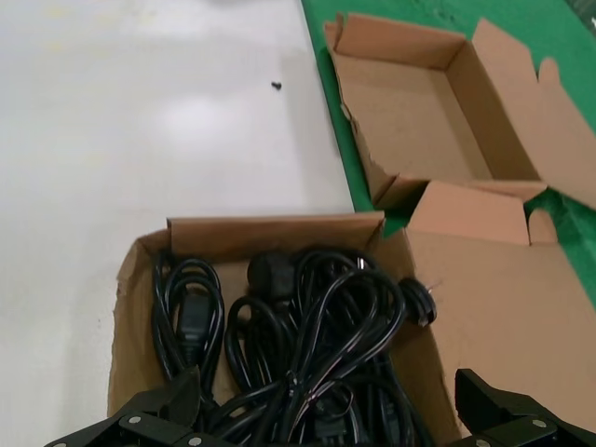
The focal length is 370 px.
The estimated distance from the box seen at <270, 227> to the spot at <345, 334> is 3.8 in.
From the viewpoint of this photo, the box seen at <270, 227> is 11.0 in away.
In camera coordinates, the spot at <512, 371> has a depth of 12.0 in.
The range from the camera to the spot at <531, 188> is 14.8 in.
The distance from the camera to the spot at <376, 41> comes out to 18.4 in.
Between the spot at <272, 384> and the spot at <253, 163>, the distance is 8.5 in.
